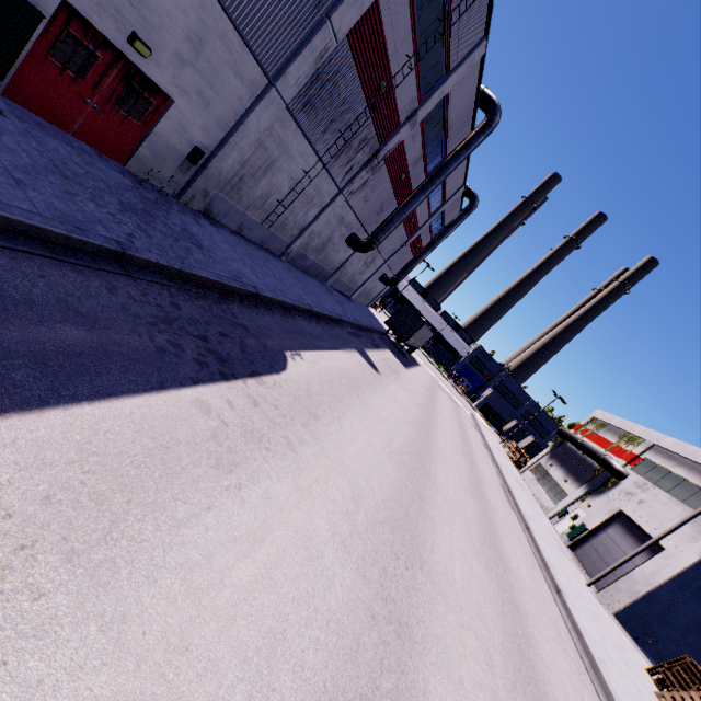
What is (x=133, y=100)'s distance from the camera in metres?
9.18

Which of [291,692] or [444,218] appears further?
[444,218]

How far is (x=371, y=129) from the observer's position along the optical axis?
1686 centimetres

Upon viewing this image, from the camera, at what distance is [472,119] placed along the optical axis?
23453mm

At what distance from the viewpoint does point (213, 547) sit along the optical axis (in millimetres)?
3895

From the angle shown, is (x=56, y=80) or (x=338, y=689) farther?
(x=56, y=80)

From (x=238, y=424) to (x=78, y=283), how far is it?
3.27m

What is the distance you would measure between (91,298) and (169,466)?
9.95 ft

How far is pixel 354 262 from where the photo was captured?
2900 cm

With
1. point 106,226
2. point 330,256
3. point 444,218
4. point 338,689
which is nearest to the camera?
point 338,689

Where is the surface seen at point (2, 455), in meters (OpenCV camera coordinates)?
(-2.98, 0.90, 3.00)

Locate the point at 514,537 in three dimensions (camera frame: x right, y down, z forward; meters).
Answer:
(7.23, 8.25, 15.48)

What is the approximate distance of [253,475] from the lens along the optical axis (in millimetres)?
5258

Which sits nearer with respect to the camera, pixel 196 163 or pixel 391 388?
pixel 196 163

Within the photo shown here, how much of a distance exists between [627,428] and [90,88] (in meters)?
40.9

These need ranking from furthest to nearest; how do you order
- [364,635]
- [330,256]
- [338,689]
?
1. [330,256]
2. [364,635]
3. [338,689]

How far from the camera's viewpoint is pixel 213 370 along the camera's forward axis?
6.50 m

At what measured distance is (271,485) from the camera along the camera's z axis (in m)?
5.40

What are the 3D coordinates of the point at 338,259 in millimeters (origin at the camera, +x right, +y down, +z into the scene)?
(-862, -6854, 26266)

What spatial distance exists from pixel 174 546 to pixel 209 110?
1194 cm

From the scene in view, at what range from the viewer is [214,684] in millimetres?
2975

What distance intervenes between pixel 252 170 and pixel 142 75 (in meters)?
5.01

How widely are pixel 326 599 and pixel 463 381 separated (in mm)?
79707
